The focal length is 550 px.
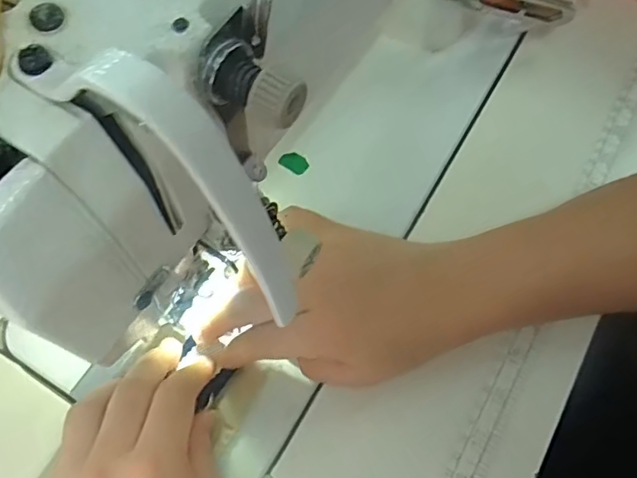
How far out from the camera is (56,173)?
4.71 inches

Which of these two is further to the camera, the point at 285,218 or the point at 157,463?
the point at 285,218

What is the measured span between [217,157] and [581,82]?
14.91 inches

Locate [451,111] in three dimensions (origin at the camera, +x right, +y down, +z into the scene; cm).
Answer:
(9.7, -9.3, 40.2)

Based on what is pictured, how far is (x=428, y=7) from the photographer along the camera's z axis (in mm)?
369

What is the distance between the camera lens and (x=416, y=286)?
283mm

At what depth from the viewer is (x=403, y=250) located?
0.291m

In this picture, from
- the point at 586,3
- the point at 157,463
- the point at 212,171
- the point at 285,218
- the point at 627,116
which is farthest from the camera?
the point at 586,3

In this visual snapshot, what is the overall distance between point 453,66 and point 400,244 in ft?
0.628

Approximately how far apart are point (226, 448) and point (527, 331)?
0.180 m

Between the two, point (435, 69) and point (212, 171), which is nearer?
point (212, 171)

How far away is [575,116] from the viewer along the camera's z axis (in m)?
0.388

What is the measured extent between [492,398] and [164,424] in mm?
175

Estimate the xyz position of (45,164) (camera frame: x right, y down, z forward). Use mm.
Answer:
(-58, -16, 117)

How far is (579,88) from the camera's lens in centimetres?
40.0

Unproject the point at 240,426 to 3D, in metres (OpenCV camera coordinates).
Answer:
(-0.042, 0.102, 0.299)

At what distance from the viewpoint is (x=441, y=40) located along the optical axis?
0.407 metres

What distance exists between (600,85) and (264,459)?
349 mm

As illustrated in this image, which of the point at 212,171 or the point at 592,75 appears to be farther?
the point at 592,75

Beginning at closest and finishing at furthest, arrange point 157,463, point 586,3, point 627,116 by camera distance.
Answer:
point 157,463 → point 627,116 → point 586,3

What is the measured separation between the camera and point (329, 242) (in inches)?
11.10

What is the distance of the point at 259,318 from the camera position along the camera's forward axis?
10.87 inches
